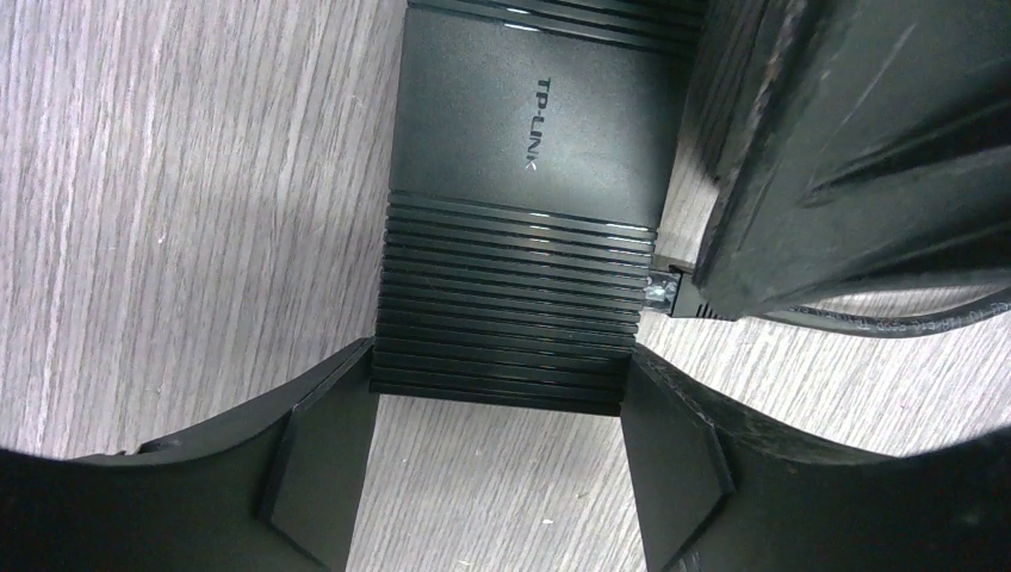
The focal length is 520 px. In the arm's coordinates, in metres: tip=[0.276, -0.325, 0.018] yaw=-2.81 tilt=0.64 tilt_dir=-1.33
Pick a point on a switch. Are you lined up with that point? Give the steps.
Switch: at (525, 155)
Where the gripper would land if lowered vertically: (494, 350)
Error right in the image ≈ 0.006 m
Error up in the image ≈ 0.055 m
Image right, in the arm's axes = (cos(yaw), sin(yaw)) = (cos(-2.81), sin(-2.81)) = (-0.946, -0.326)
Image up, in the arm's axes = (-sin(yaw), cos(yaw)) = (0.326, -0.946)
Move = error right × image right + error up × image up = 0.006 × (-0.946, -0.326) + 0.055 × (0.326, -0.946) = (0.012, -0.054) m
Goal = tip + move = (0.276, -0.325) + (0.012, -0.054) = (0.288, -0.379) m
Length of the move = √(0.012² + (-0.054)²) = 0.055 m
Lined up (within 0.02 m)? 0.055 ≥ 0.02, so no
